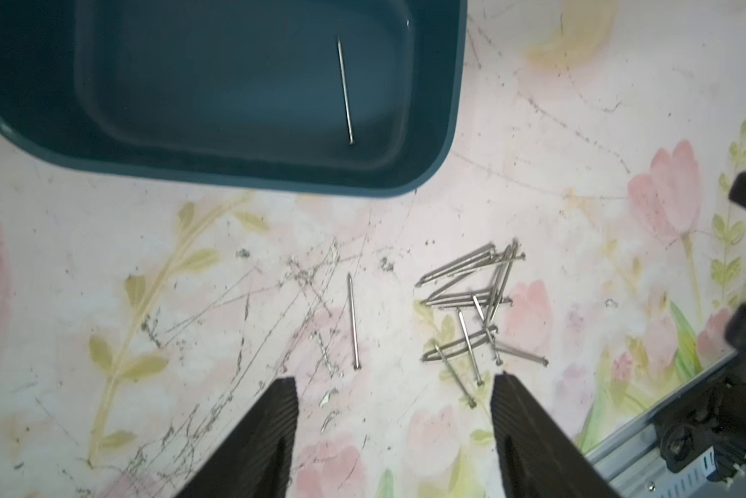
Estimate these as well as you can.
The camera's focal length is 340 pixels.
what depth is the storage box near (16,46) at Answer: 16.5 cm
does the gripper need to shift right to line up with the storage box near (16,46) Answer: no
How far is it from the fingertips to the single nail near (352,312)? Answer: 18.2 cm
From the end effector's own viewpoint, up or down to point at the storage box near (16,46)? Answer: up
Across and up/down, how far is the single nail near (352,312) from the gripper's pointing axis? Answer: left by 3.4 cm, then down by 10.6 cm
